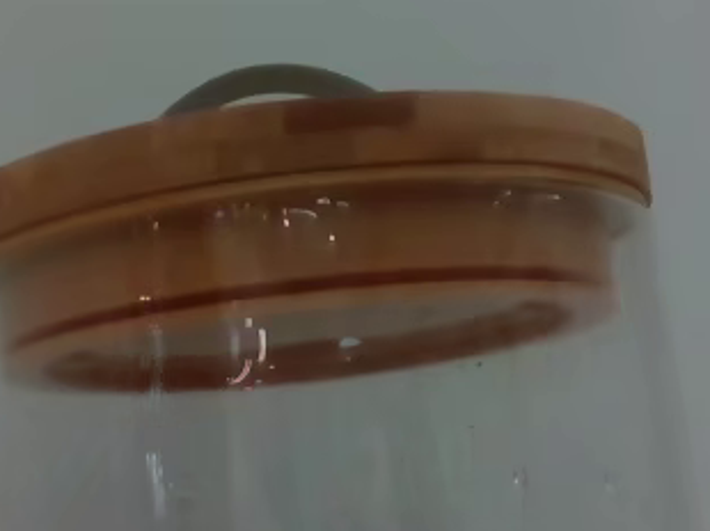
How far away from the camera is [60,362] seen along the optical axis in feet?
0.87

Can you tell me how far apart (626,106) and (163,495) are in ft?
0.92

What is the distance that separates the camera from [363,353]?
0.26 meters

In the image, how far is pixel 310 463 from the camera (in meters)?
0.27

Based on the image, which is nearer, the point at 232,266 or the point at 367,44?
the point at 232,266

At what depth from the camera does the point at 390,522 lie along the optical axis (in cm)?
27.8

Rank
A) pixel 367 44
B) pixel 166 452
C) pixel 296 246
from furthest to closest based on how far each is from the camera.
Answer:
pixel 367 44
pixel 166 452
pixel 296 246

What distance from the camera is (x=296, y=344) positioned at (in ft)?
0.86

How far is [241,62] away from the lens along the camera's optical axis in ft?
1.42

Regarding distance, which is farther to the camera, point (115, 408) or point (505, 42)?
point (505, 42)

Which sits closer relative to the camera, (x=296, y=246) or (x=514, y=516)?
(x=296, y=246)

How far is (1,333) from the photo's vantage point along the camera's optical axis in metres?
0.28

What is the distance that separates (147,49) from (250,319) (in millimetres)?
206

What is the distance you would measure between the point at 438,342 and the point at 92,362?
69mm

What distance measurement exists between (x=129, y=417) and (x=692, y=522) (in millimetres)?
281

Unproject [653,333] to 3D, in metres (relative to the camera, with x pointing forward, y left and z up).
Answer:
(0.501, -0.104, -0.024)

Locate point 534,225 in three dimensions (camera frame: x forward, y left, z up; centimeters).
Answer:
(25.1, -3.2, 0.7)

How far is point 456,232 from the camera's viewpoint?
0.794 feet

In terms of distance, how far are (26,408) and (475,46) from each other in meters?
0.23

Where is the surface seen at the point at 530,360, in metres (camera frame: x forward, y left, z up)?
(0.304, -0.037, -0.020)

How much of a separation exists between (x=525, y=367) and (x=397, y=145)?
0.283 feet

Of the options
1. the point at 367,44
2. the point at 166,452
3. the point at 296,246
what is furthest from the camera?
the point at 367,44

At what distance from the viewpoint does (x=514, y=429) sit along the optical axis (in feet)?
0.99
